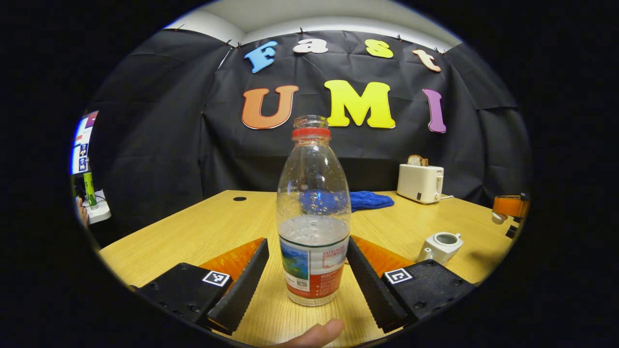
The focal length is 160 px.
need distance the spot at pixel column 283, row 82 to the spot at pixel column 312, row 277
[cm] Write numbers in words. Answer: eighty-seven centimetres
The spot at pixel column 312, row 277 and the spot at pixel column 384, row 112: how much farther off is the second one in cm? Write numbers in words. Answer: fifty-three centimetres
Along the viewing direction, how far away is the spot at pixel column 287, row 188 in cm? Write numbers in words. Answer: ten centimetres
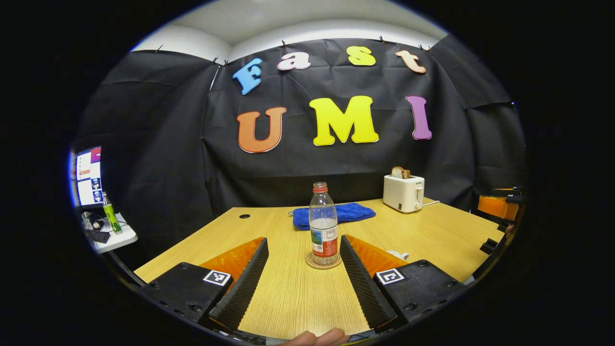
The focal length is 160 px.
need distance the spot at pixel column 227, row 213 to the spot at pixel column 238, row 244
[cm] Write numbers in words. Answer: thirty-four centimetres
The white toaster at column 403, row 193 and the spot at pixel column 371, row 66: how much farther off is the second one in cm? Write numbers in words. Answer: eleven centimetres
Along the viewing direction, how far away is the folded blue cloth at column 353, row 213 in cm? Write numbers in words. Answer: fifty-seven centimetres
